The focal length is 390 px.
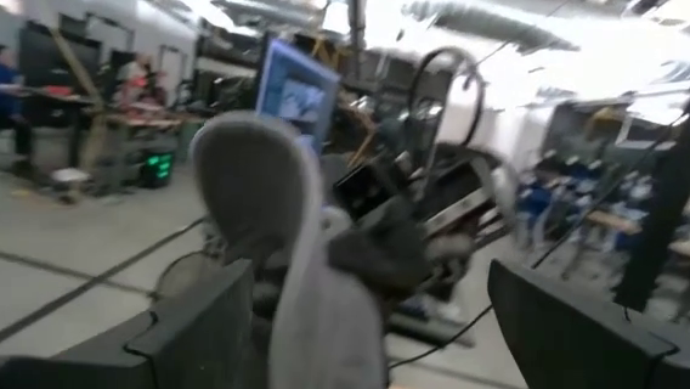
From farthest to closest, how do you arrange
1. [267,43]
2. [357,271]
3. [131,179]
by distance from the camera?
[131,179], [267,43], [357,271]

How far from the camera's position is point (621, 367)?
0.064 meters

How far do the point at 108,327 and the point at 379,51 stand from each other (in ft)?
14.430

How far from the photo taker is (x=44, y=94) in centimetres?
372.6

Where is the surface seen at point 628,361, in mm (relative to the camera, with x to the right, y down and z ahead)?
(45, 27, 63)

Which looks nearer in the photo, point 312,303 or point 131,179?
point 312,303

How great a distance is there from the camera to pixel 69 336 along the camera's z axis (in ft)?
6.541

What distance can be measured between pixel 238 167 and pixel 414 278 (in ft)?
0.425

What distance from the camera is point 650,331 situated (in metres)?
0.066

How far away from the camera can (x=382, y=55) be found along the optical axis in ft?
17.035

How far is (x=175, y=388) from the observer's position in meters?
0.064

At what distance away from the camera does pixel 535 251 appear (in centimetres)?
525.8

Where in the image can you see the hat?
[294, 260]

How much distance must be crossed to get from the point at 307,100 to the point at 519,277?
1309 millimetres

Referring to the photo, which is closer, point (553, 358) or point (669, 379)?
point (669, 379)

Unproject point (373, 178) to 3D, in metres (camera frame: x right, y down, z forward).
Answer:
(0.023, -0.013, 0.319)

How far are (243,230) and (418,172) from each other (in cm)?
14.8

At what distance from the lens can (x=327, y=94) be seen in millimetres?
1554
